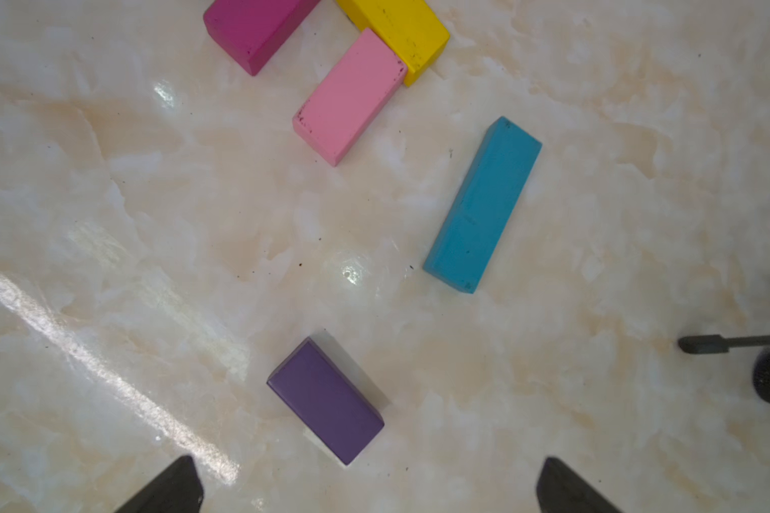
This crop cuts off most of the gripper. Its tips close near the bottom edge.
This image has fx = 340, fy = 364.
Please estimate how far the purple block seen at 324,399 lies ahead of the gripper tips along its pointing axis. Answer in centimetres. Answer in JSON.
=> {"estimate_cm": 7.4}
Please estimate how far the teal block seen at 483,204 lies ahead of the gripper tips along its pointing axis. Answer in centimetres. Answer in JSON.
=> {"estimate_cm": 12.9}
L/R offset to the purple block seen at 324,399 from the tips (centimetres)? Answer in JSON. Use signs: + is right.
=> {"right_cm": -2.7}
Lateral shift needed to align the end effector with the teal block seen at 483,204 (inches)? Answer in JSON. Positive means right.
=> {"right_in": 2.4}
